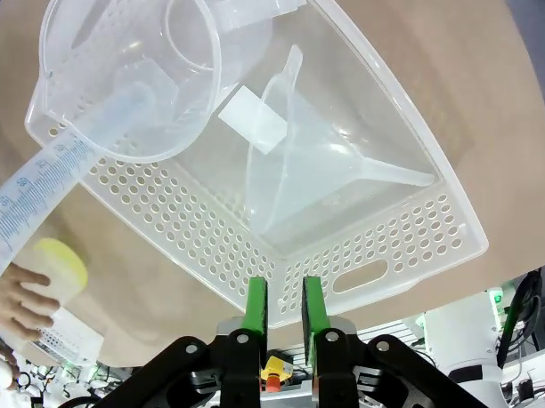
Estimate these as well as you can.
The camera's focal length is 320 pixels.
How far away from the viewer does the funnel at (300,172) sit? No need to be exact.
272 mm.
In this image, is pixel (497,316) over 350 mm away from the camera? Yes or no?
Yes.
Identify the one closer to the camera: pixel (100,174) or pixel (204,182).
Pixel (100,174).
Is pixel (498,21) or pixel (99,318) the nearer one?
Pixel (498,21).
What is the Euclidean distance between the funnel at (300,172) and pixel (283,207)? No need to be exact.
44 mm.
